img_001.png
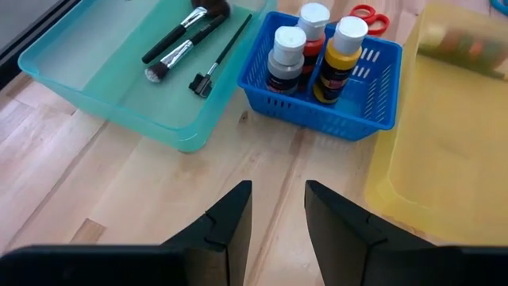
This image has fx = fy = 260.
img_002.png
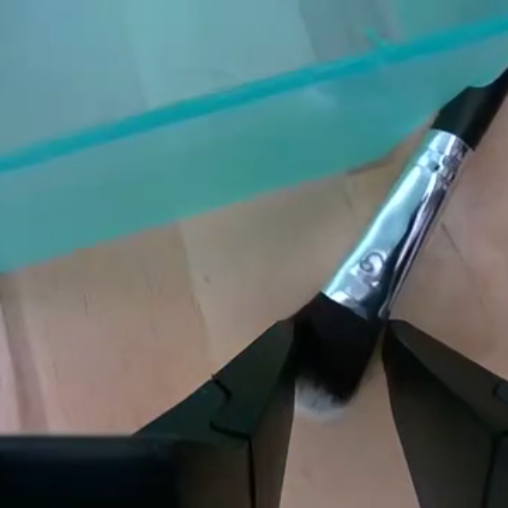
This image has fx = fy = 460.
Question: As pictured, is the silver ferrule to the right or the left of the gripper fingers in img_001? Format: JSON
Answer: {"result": "left"}

